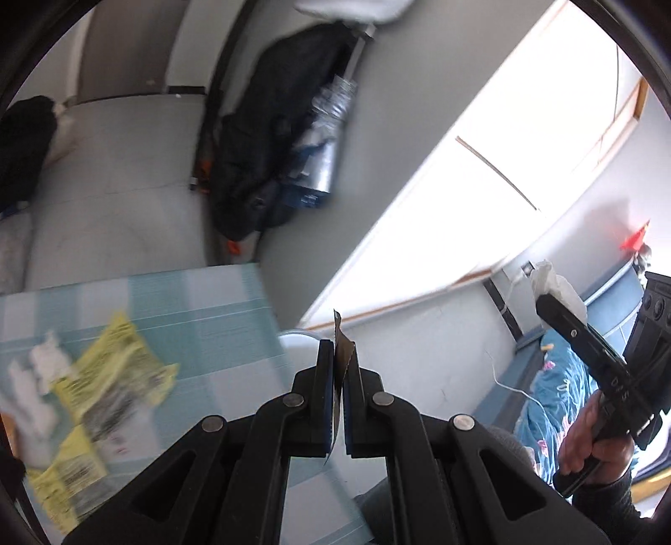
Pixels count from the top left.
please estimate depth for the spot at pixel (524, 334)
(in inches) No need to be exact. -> 56 inches.
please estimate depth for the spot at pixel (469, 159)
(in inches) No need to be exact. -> 12 inches.
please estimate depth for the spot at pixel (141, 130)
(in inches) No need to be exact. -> 39 inches.
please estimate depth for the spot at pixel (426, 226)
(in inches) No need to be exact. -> 17 inches.
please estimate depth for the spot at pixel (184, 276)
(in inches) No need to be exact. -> 11 inches.
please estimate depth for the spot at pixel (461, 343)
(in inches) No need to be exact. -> 47 inches.
